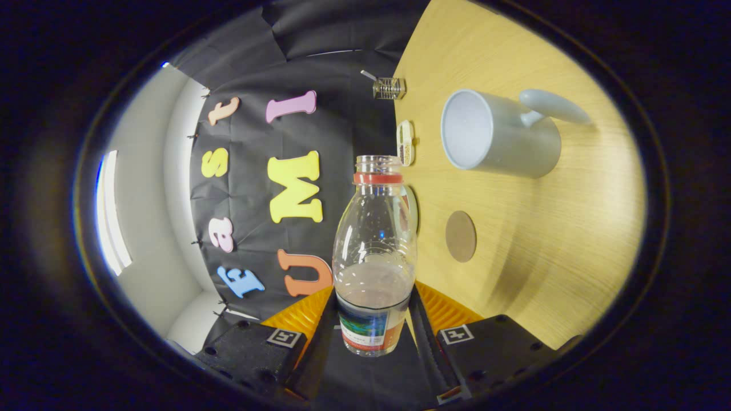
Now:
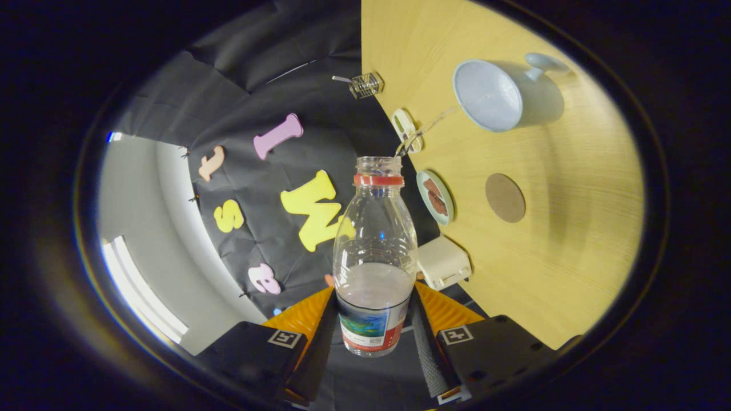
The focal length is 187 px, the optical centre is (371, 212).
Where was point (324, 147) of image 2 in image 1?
[326, 131]
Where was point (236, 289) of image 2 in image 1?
[192, 235]
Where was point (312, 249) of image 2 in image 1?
[276, 220]
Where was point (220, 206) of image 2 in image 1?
[211, 151]
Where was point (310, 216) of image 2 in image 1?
[287, 189]
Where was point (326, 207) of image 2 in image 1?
[305, 186]
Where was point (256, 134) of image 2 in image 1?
[273, 98]
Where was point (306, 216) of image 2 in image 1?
[283, 187]
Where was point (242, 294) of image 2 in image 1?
[195, 242]
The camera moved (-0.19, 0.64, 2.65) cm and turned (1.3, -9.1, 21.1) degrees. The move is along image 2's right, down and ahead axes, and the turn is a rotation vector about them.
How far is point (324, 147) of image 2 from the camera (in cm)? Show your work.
In image 1: (326, 131)
Lens distortion: too large to triangulate
Estimated depth ≈ 83.6 cm
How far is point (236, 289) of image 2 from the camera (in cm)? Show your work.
In image 1: (192, 235)
Lens distortion: too large to triangulate
Estimated depth ≈ 105.6 cm
